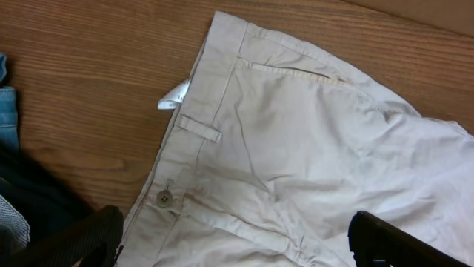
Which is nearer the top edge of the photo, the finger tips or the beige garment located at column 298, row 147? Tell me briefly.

The beige garment located at column 298, row 147 is nearer the top of the photo than the finger tips.

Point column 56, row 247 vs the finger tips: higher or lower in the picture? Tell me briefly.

Point column 56, row 247 is lower in the picture.

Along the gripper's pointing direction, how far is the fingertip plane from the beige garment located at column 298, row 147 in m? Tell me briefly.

Still 0.196 m.

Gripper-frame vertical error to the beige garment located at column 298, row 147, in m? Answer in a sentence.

It's 0.078 m down.

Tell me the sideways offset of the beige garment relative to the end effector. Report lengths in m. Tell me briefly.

From here, 0.077 m right.

